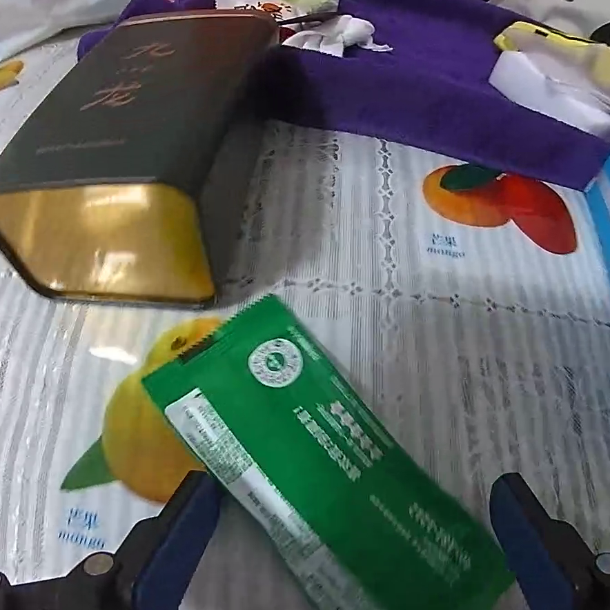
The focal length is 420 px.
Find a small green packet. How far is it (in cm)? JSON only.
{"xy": [386, 555], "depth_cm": 11.5}
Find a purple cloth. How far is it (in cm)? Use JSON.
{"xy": [424, 94], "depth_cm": 16.6}
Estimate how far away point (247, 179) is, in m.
0.153
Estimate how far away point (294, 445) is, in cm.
12.4
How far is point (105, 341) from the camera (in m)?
0.131
